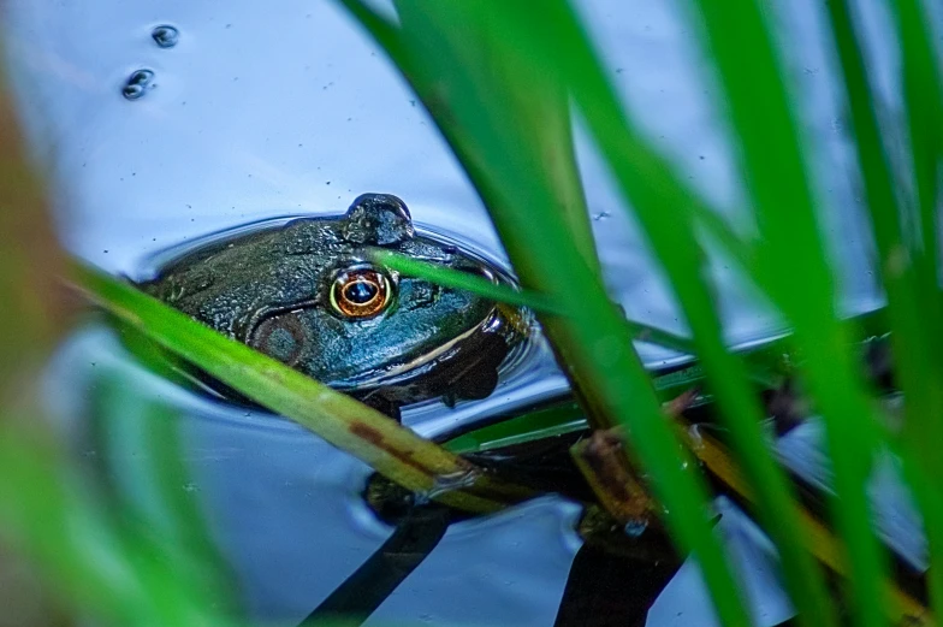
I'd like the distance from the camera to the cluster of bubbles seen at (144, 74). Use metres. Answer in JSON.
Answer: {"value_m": 0.259}
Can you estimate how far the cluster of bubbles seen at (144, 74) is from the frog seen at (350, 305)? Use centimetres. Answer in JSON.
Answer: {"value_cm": 6.6}
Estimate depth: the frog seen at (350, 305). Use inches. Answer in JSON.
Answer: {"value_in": 9.3}
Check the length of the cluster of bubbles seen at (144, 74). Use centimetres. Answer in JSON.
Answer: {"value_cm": 1.6}
